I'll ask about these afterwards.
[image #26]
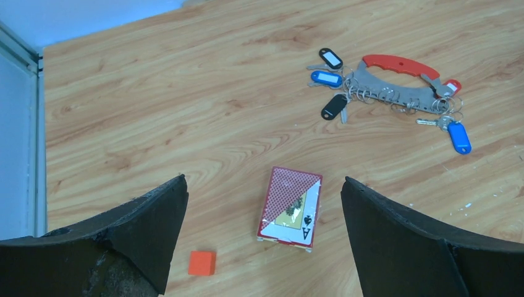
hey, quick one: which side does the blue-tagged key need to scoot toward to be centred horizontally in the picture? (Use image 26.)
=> Left
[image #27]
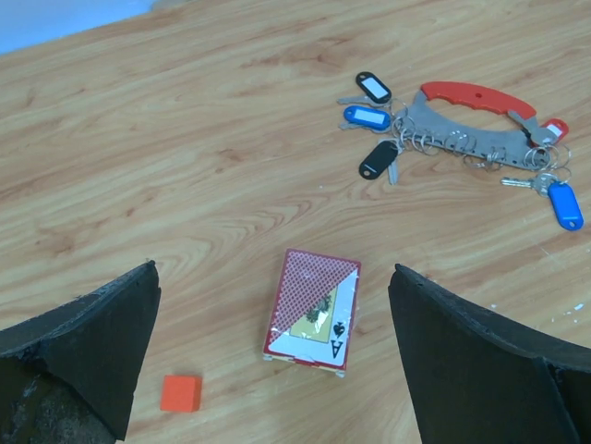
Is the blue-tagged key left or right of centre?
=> Right
